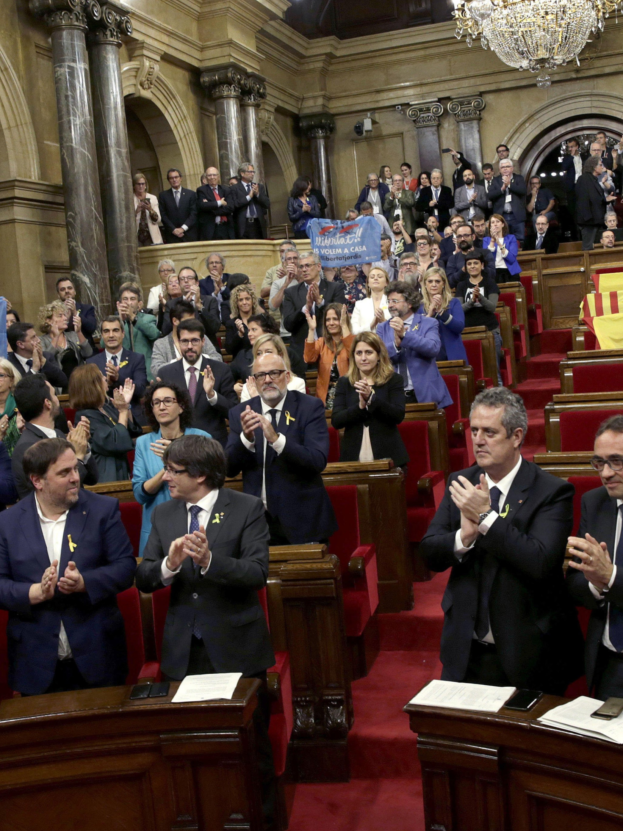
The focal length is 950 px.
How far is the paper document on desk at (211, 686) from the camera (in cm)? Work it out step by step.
Endpoints: (172, 701), (242, 675)
Actual span ≈ 17.7 cm
Apparent span = √((242 − 172)² + (701 − 675)²) = 75 px
Depth = focal length × actual span / apparent span = 950 × 17.7 / 75 = 224.2 cm
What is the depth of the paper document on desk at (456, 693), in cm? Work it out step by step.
Endpoints: (410, 703), (515, 687)
Actual span ≈ 23.7 cm
Apparent span = √((515 − 410)² + (703 − 687)²) = 106 px
Depth = focal length × actual span / apparent span = 950 × 23.7 / 106 = 212.4 cm
